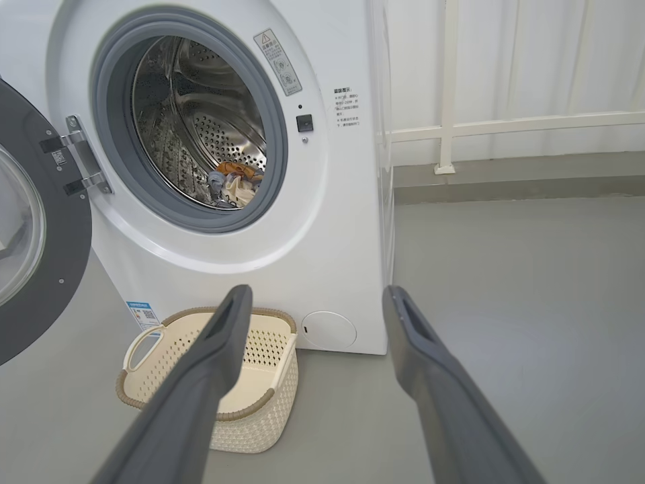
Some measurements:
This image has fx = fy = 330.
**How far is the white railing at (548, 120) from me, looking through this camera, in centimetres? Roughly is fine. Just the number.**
107

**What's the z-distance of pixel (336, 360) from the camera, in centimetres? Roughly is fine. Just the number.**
64

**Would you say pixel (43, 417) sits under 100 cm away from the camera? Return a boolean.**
True

